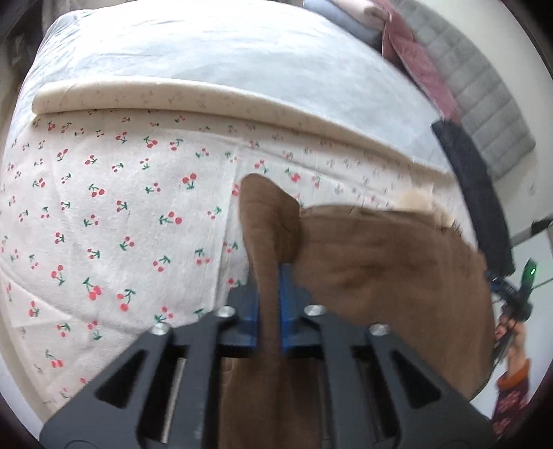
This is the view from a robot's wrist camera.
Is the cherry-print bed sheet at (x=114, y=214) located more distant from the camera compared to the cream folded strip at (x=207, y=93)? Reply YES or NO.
NO

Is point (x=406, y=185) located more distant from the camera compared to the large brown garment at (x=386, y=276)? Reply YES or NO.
YES

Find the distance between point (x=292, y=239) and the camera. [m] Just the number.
0.16

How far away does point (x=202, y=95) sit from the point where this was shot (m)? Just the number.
0.18

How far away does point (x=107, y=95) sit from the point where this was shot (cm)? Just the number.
14

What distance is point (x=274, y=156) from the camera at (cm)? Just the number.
21

